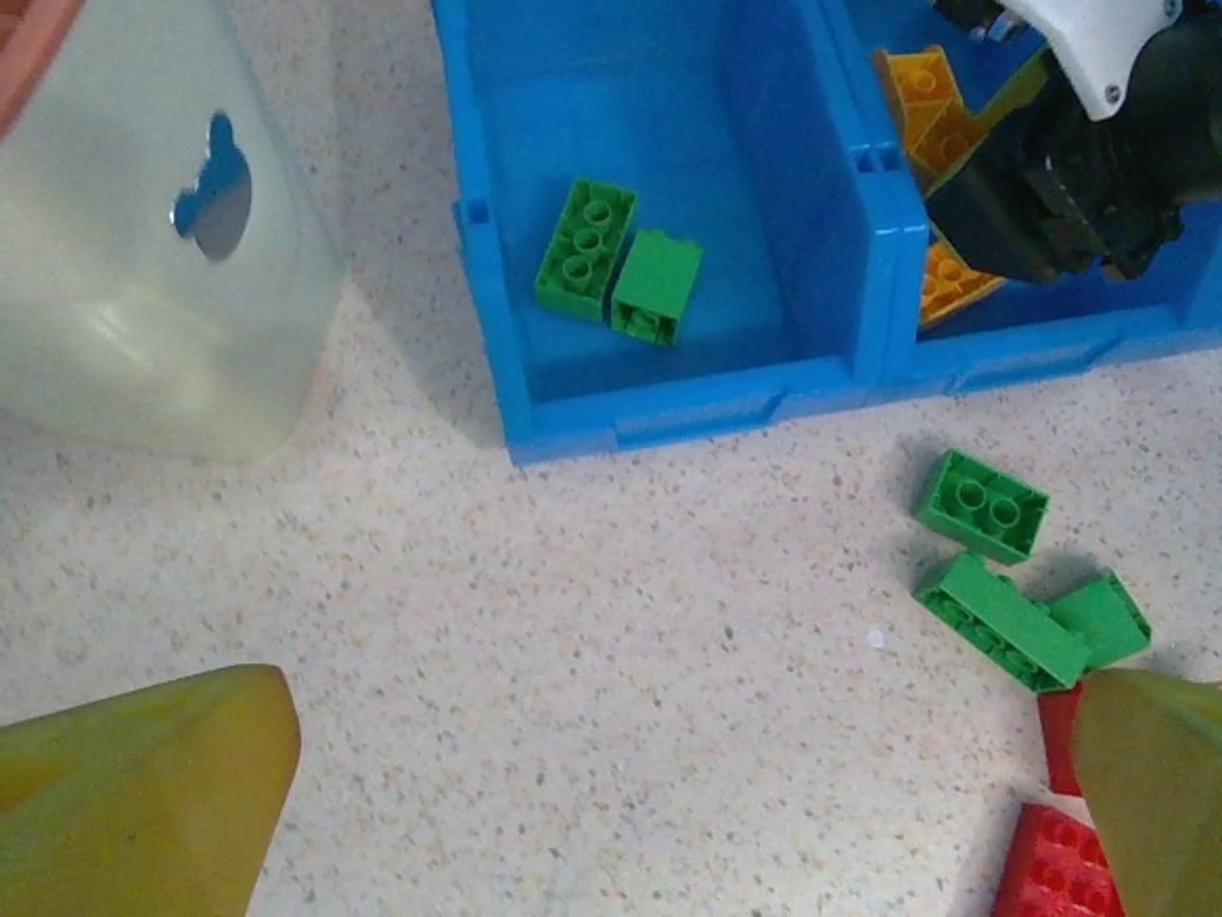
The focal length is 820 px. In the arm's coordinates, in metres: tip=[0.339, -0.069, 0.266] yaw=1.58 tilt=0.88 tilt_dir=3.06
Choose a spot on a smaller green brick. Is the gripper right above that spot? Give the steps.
Smaller green brick: at (1099, 612)
Going straight down, the gripper lands at: (617, 747)
Error right in the image ~ 0.195 m
Error up in the image ~ 0.052 m
Image right, in the arm's axes = (cos(yaw), sin(yaw)) = (cos(1.58), sin(1.58)) = (-0.009, 1.000)
Image up, in the arm's axes = (-sin(yaw), cos(yaw)) = (-1.000, -0.009)
Move = error right * image right + error up * image up = 0.195 * (-0.009, 1.000) + 0.052 * (-1.000, -0.009) = (-0.054, 0.195) m
Goal = tip + move = (0.339, -0.069) + (-0.054, 0.195) = (0.285, 0.126) m
Distance to move = sqrt((-0.054)**2 + 0.195**2) = 0.202 m
Lined up (within 0.02 m)? 0.202 >= 0.02, so no
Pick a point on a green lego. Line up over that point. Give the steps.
Green lego: at (578, 266)
Going straight down, the gripper lands at: (617, 747)
Error right in the image ~ -0.026 m
Error up in the image ~ 0.208 m
Image right, in the arm's axes = (cos(yaw), sin(yaw)) = (cos(1.58), sin(1.58)) = (-0.009, 1.000)
Image up, in the arm's axes = (-sin(yaw), cos(yaw)) = (-1.000, -0.009)
Move = error right * image right + error up * image up = -0.026 * (-0.009, 1.000) + 0.208 * (-1.000, -0.009) = (-0.208, -0.028) m
Goal = tip + move = (0.339, -0.069) + (-0.208, -0.028) = (0.131, -0.097) m
Distance to move = sqrt((-0.208)**2 + (-0.028)**2) = 0.210 m
Lined up to begin with (within 0.02 m)? 0.210 >= 0.02, so no
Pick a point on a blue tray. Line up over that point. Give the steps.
Blue tray: at (666, 57)
Going straight down, the gripper lands at: (617, 747)
Error right in the image ~ 0.014 m
Error up in the image ~ 0.347 m
Image right, in the arm's axes = (cos(yaw), sin(yaw)) = (cos(1.58), sin(1.58)) = (-0.009, 1.000)
Image up, in the arm's axes = (-sin(yaw), cos(yaw)) = (-1.000, -0.009)
Move = error right * image right + error up * image up = 0.014 * (-0.009, 1.000) + 0.347 * (-1.000, -0.009) = (-0.347, 0.011) m
Goal = tip + move = (0.339, -0.069) + (-0.347, 0.011) = (-0.008, -0.058) m
Distance to move = sqrt((-0.347)**2 + 0.011**2) = 0.347 m
Lined up to begin with (within 0.02 m)? 0.347 >= 0.02, so no
